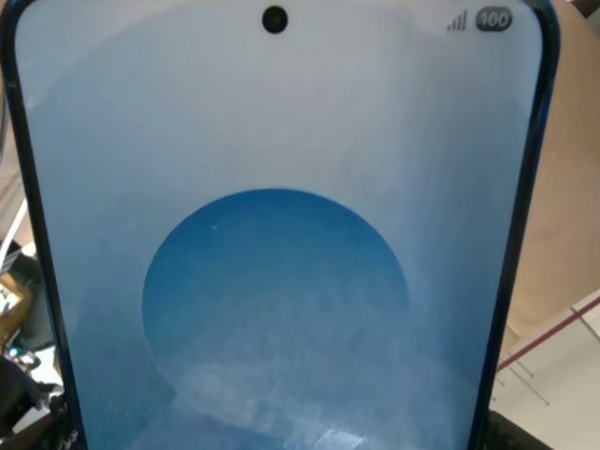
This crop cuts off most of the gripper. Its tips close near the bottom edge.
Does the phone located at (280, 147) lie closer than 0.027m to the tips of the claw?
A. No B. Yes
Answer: A
